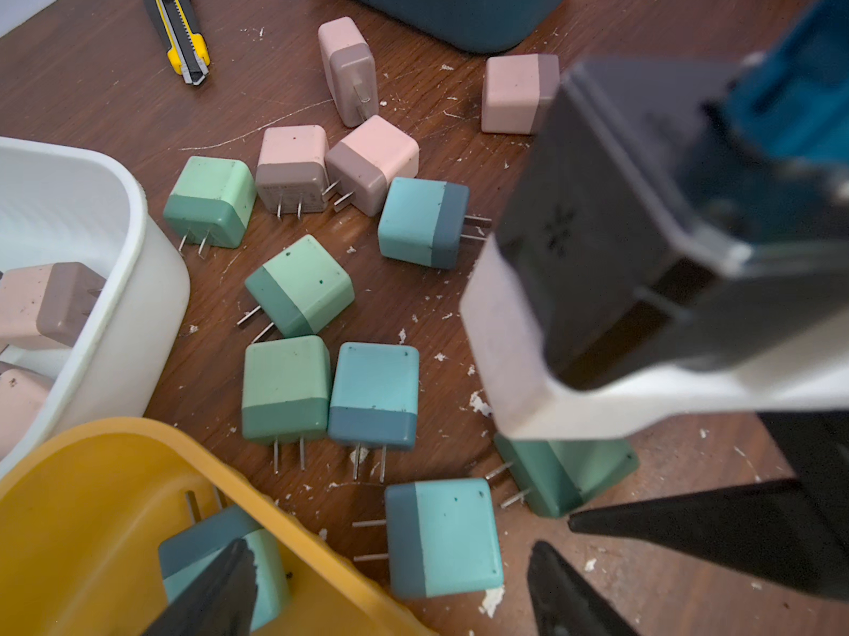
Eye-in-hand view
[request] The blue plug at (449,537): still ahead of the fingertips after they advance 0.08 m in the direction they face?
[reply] no
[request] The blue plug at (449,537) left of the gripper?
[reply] no
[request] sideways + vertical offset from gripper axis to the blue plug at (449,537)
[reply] right by 0.026 m; down by 0.042 m
